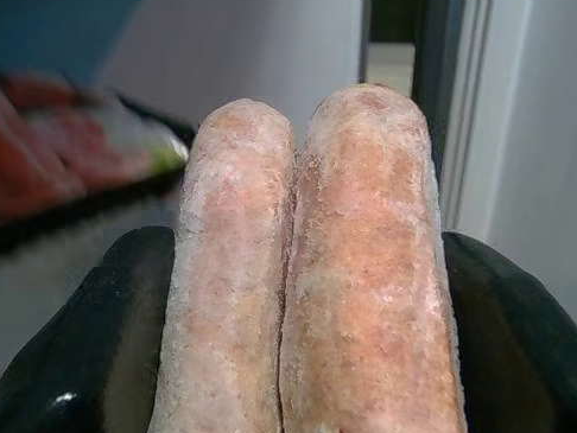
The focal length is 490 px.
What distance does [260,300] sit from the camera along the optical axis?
0.228 feet

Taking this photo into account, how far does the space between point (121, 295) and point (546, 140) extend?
0.783 ft

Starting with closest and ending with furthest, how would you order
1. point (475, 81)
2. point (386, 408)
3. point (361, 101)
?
point (386, 408)
point (361, 101)
point (475, 81)

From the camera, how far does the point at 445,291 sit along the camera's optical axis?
6.9 cm

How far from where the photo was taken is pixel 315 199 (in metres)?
0.073

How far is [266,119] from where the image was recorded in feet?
0.285

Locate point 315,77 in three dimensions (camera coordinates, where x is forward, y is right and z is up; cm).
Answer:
(24.9, 1.4, 7.2)

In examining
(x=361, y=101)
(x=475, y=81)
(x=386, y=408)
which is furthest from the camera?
(x=475, y=81)

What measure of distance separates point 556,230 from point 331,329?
0.236 meters

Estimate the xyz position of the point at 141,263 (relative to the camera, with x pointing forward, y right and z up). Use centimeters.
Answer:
(7.3, -2.2, -0.7)

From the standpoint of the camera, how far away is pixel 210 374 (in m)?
0.064

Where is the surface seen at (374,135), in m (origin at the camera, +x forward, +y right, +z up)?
(0.075, 0.013, 0.012)

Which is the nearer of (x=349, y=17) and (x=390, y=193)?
(x=390, y=193)

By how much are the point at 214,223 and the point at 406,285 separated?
2.9 centimetres

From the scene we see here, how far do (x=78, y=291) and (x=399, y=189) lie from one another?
0.049m

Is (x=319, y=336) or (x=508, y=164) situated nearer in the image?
(x=319, y=336)

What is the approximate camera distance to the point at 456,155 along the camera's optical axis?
25.1 centimetres

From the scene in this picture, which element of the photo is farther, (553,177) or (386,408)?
(553,177)

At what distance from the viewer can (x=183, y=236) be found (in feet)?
0.247

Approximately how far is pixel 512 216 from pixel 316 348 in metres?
0.235

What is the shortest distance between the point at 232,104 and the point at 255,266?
34 millimetres

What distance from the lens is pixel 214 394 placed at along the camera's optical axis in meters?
0.063

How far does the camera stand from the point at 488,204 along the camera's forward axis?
25.9 centimetres
